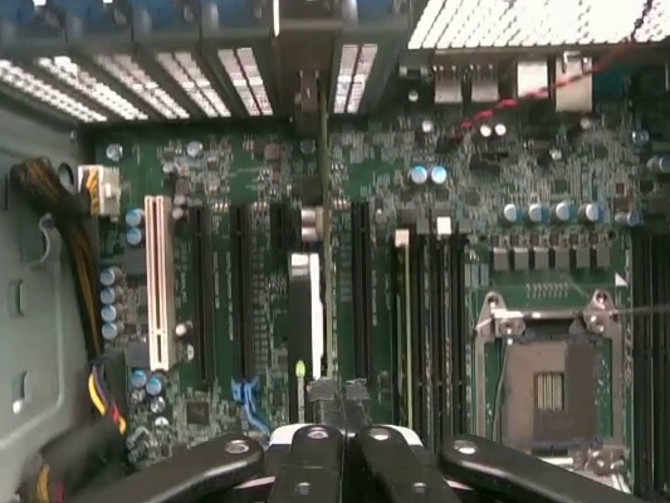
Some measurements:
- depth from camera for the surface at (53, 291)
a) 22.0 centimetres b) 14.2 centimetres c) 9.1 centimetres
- a) 22.0 centimetres
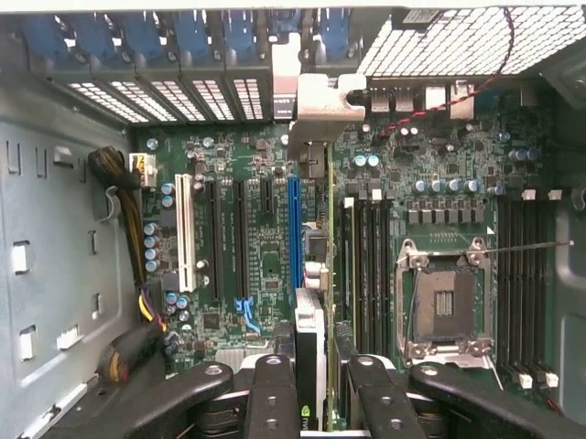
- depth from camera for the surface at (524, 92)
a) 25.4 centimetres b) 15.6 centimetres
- a) 25.4 centimetres
